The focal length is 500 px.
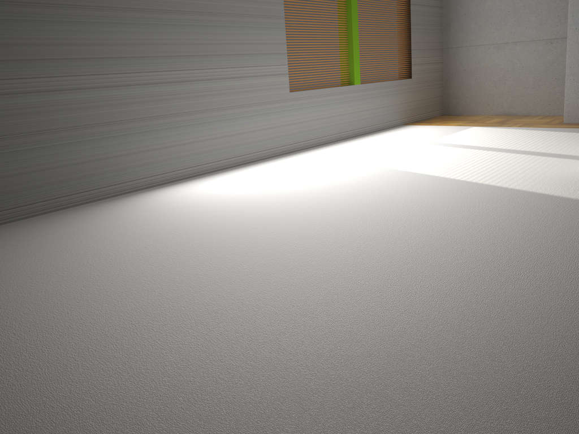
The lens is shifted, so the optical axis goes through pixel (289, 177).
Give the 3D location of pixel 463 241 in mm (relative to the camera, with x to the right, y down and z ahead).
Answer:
(863, 321, 2481)

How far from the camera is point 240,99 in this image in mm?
4933

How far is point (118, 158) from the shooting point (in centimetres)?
400

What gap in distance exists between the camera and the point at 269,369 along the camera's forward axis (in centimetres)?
152

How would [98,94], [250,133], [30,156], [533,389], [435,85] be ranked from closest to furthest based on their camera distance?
[533,389] → [30,156] → [98,94] → [250,133] → [435,85]

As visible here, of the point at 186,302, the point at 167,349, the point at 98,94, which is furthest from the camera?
the point at 98,94

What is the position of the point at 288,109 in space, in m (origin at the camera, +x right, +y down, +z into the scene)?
(-0.02, -0.74, 5.48)

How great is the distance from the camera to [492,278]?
2.04 meters

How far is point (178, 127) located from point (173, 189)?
23.5 inches

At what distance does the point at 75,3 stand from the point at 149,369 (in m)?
3.01

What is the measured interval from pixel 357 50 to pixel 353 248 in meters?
4.39

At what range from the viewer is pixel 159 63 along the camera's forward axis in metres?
4.21

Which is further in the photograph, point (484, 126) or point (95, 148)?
point (484, 126)

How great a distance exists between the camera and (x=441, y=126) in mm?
6924

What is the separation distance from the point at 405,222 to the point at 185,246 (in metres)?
1.24

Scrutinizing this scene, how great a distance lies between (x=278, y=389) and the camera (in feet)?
4.66

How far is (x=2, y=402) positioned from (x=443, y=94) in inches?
314

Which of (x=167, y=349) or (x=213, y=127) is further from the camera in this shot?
(x=213, y=127)

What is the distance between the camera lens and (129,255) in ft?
8.57

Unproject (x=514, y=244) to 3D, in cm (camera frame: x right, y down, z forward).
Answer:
(108, 32, 240)

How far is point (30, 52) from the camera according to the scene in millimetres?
3440

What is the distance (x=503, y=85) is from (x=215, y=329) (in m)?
7.17

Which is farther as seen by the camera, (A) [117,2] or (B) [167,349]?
(A) [117,2]
